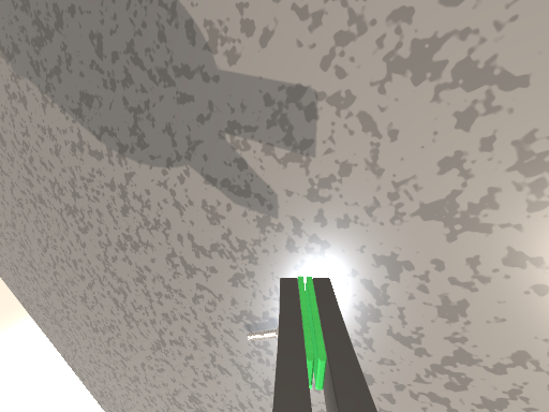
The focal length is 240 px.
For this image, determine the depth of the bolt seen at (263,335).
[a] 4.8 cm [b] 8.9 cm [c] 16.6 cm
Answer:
[c] 16.6 cm
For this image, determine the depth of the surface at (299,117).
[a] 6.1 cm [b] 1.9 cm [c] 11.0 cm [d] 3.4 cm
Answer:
[c] 11.0 cm
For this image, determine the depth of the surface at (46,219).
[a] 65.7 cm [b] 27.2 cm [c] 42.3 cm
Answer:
[b] 27.2 cm
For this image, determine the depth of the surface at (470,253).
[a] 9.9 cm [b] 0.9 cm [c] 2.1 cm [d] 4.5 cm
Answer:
[a] 9.9 cm
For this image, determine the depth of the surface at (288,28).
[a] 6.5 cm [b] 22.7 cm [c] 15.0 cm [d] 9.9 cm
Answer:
[d] 9.9 cm
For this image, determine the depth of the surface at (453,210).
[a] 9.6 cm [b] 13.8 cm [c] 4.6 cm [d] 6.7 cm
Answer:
[a] 9.6 cm
